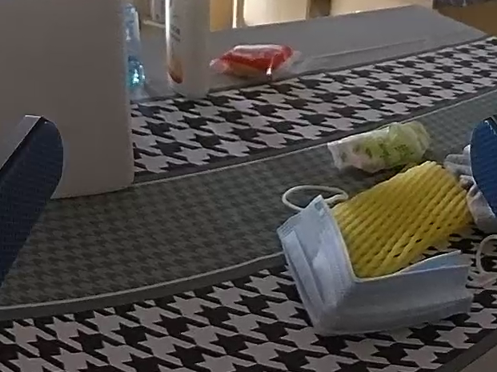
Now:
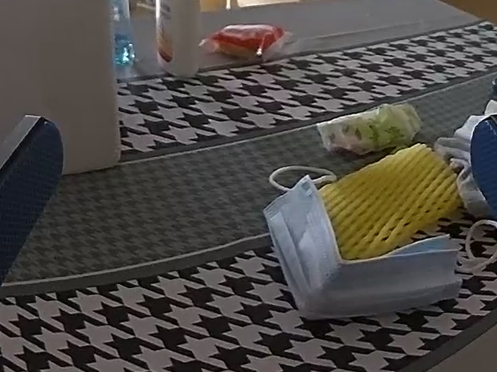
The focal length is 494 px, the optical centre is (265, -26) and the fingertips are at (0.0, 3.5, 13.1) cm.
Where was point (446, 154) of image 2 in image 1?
[455, 170]
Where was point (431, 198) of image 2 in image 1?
[442, 214]
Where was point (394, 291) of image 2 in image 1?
[407, 307]
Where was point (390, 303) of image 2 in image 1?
[404, 319]
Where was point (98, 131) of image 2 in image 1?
[111, 153]
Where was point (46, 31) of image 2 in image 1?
[60, 56]
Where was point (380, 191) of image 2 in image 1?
[392, 209]
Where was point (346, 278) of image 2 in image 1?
[360, 295]
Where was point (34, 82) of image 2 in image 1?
[46, 99]
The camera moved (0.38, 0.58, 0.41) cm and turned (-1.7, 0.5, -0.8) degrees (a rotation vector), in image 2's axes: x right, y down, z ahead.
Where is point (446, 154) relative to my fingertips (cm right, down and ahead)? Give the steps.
Match in image 1: (455, 170)
Lens distortion: too large to triangulate
Depth by eye ≈ 33.6 cm
Right of the camera ≈ 13.6 cm
Down from the camera ≈ 13.5 cm
From the fingertips = (right, down, depth) − fingertips = (13.6, 13.5, 33.6) − (0.0, 3.5, 13.1) = (13.6, 10.0, 20.5) cm
Between the fingers? no
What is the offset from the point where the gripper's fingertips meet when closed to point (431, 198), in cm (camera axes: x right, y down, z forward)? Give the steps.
Match in image 1: (442, 214)
Lens distortion: too large to triangulate
Depth by eye ≈ 29.4 cm
Right of the camera ≈ 11.2 cm
Down from the camera ≈ 15.0 cm
From the fingertips = (right, down, depth) − fingertips = (11.2, 15.0, 29.4) − (0.0, 3.5, 13.1) = (11.2, 11.5, 16.3) cm
Between the fingers? no
